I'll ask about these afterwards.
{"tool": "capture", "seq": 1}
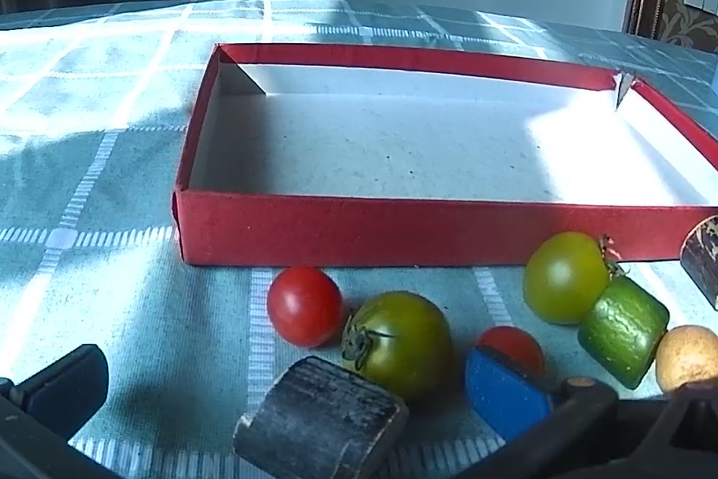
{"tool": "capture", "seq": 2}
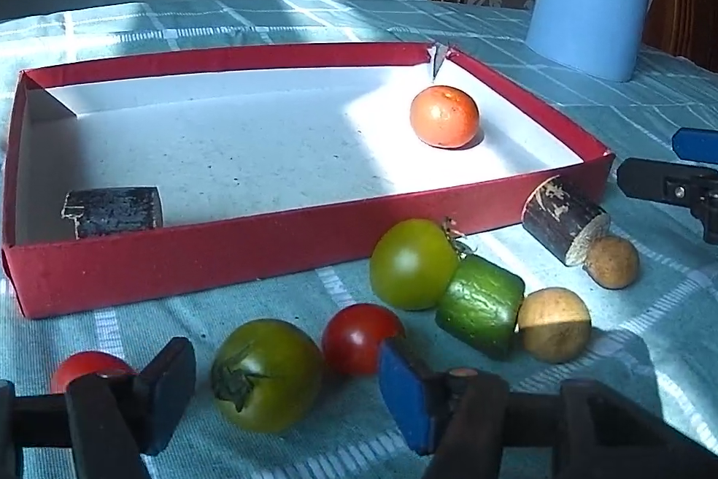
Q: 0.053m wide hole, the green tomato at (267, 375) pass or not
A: yes
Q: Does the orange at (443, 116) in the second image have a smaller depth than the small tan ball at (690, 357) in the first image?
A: no
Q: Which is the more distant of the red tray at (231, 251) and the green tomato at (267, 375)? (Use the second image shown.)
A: the red tray
